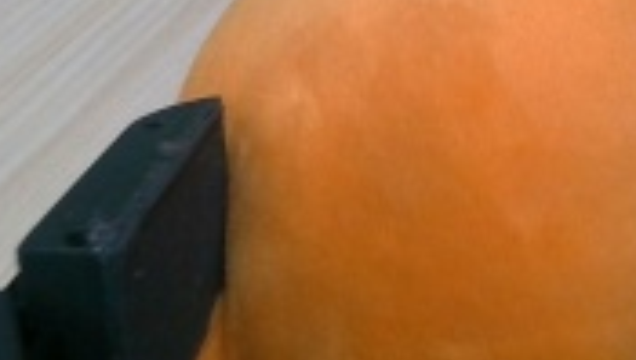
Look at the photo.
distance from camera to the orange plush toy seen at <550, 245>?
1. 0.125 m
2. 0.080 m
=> 2.
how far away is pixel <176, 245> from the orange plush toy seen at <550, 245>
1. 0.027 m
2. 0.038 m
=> 2.
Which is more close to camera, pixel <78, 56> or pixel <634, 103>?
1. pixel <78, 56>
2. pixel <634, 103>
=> 2.
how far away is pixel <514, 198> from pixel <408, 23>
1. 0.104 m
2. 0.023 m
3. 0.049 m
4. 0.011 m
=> 2.
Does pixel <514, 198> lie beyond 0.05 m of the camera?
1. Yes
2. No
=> 1.
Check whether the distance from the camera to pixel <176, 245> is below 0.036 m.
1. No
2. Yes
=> 1.
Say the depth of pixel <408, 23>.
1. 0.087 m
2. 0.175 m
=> 1.
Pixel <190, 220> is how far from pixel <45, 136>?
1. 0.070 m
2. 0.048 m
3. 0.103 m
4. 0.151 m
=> 4.
